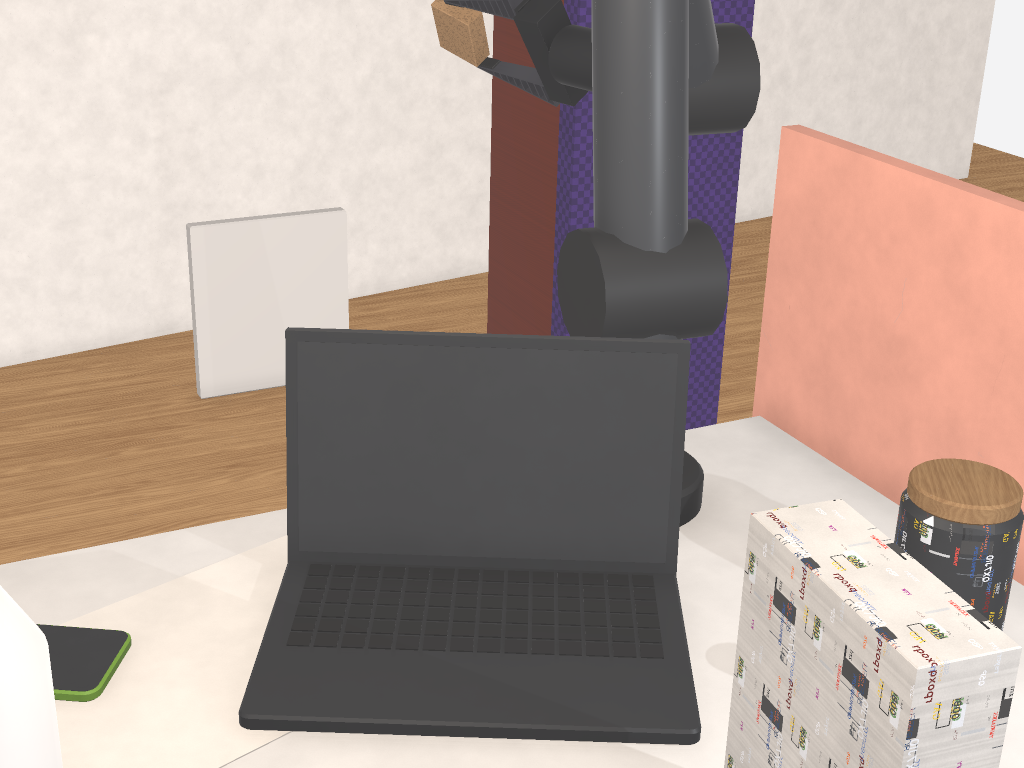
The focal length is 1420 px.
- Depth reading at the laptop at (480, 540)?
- 108.8 centimetres
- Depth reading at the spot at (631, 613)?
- 103.8 centimetres
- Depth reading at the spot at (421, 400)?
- 106.2 centimetres
